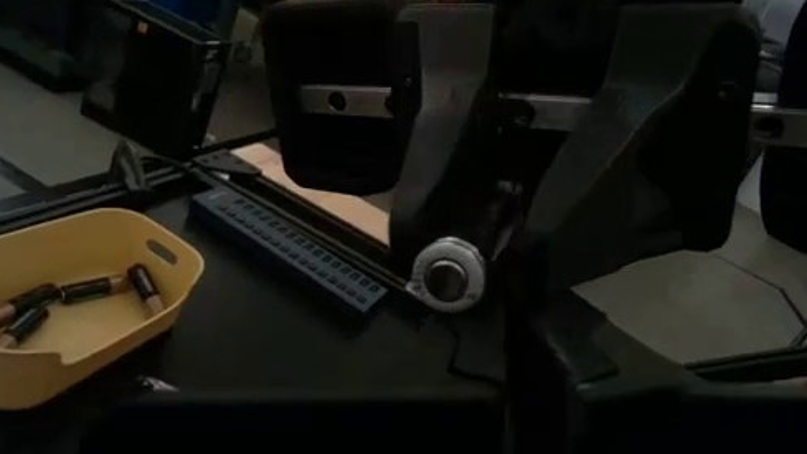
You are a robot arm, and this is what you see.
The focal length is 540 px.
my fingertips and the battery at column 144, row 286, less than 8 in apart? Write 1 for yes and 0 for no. 0
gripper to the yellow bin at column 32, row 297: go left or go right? From what I can see, left.
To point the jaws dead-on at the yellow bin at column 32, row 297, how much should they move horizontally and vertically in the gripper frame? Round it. You'd move 12 in left and 6 in down.
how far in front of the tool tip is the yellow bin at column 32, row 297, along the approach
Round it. 9 in ahead.
